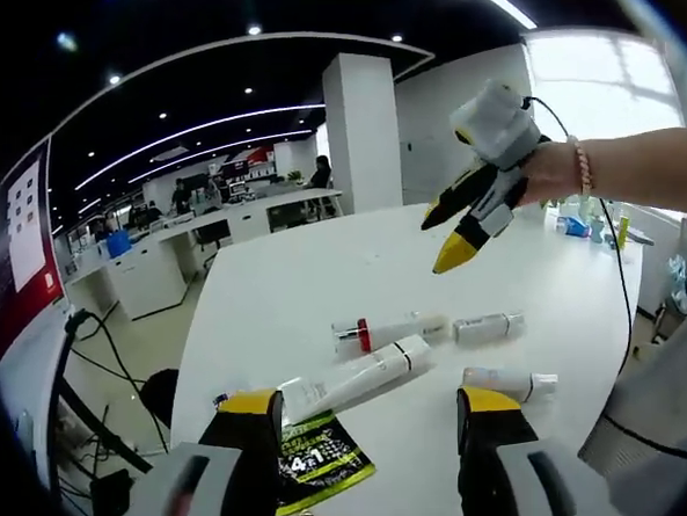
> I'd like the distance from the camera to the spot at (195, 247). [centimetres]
Approximately 305 cm.
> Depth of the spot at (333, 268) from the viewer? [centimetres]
Approximately 62 cm.
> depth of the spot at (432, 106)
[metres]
Approximately 2.75 m.
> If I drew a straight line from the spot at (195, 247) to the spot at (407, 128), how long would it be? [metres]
Approximately 3.61 m.
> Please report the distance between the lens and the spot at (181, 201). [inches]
Approximately 170 in.
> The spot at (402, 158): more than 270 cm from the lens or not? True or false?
True.
